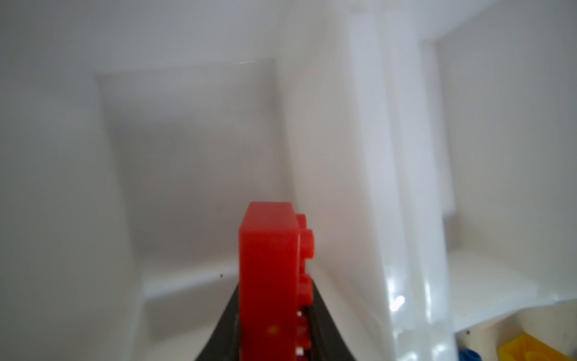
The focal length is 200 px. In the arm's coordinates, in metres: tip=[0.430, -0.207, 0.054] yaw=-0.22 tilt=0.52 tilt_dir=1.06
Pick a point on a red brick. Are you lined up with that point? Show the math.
Red brick: pixel (268, 265)
Going straight down, the gripper lands at: (277, 292)
Offset right in the picture ≈ -0.008 m
Offset up in the picture ≈ 0.023 m
Picture right, in the arm's axes = (cos(yaw), sin(yaw)) = (cos(-0.22), sin(-0.22)) = (0.976, -0.218)
Picture up, in the arm's axes = (-sin(yaw), cos(yaw)) = (0.218, 0.976)
Move = offset right · picture right + offset up · picture up = -0.008 · (0.976, -0.218) + 0.023 · (0.218, 0.976) = (-0.003, 0.024) m
New position = tip + move = (0.430, -0.207) + (-0.003, 0.024) = (0.427, -0.183) m
Length of the move = √((-0.003)² + 0.024²) = 0.024 m
Lined up (within 0.02 m)? 0.024 ≥ 0.02, so no
